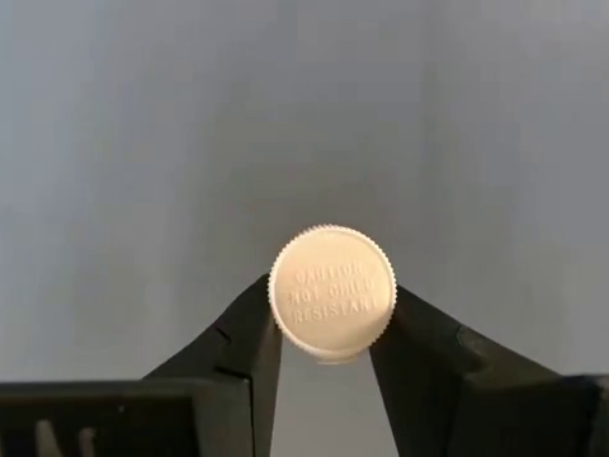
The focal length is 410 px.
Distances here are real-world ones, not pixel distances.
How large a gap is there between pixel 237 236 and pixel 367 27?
0.290ft

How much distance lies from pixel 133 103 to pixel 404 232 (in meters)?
0.103

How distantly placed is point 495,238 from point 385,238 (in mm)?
45

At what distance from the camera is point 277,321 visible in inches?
3.16

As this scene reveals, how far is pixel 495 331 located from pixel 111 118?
157mm

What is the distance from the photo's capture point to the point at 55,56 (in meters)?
0.129

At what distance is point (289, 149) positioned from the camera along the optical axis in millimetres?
143

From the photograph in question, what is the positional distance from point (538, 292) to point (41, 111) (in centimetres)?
18.8

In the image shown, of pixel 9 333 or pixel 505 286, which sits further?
pixel 505 286

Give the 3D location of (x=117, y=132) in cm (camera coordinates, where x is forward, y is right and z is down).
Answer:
(13.2, -6.1, -3.1)

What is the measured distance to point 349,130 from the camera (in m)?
0.148

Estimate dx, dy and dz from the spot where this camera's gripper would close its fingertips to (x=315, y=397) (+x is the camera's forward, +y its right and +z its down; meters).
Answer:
(0.035, -0.004, 0.041)

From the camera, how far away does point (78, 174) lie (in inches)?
5.11

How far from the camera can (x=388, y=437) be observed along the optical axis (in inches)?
5.91

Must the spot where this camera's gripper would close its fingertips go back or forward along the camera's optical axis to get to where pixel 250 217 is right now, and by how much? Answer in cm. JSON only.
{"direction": "forward", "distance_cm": 3.1}

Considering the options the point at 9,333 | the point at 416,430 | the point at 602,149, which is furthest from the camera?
the point at 602,149

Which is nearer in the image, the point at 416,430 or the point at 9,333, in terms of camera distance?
the point at 416,430

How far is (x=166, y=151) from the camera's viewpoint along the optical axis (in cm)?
13.5

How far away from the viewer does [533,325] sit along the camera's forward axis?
0.532 ft

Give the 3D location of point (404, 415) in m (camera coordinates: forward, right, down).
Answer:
(0.082, 0.020, 0.037)

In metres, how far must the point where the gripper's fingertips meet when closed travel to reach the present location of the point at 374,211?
0.050

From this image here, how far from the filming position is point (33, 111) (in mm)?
127

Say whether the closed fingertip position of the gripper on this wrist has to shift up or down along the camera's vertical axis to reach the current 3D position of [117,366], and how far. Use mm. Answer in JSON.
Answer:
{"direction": "down", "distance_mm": 26}

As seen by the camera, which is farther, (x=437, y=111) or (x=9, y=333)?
(x=437, y=111)

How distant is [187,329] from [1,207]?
0.226 feet

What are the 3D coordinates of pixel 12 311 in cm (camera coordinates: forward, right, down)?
(12.6, -9.1, 2.6)

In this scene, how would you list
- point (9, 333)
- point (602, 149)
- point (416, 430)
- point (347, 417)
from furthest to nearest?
point (602, 149) → point (347, 417) → point (9, 333) → point (416, 430)
